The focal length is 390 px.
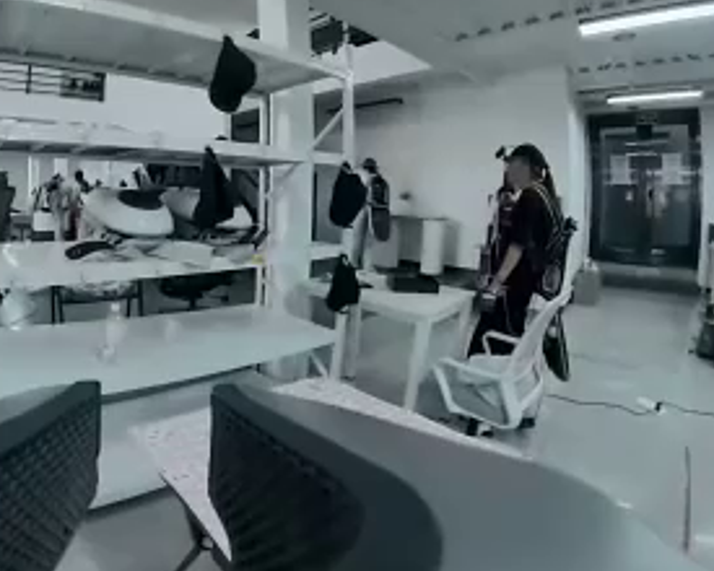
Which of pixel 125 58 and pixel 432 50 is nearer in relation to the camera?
pixel 125 58

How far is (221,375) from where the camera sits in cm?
219.5

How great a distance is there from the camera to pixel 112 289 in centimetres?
173.4

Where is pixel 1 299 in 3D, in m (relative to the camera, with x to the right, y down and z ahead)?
(-2.850, 0.282, 2.397)

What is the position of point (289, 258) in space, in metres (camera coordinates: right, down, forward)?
(-0.263, -0.106, 1.609)

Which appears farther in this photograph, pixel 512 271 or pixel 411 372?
pixel 512 271

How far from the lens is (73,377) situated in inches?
41.20

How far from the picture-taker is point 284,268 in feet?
7.368

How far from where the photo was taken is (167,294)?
2192 millimetres

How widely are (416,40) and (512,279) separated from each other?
2200 millimetres

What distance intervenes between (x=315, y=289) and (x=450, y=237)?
3287 mm

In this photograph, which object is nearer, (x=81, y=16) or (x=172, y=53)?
(x=81, y=16)

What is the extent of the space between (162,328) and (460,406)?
4.386ft

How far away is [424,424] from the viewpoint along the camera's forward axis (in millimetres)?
1165

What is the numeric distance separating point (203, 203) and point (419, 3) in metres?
2.906

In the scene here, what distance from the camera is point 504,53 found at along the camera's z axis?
3.629 m

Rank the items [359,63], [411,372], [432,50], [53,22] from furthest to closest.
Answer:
[359,63] > [432,50] > [411,372] > [53,22]

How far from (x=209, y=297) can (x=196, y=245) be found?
129.6 cm

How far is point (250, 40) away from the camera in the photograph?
1.248 meters

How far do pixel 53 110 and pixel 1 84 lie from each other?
1.000m

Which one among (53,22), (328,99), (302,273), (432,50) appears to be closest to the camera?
(53,22)

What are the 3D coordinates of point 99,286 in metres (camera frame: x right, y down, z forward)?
(-1.230, 0.055, 1.675)

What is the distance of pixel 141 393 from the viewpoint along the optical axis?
5.976 ft
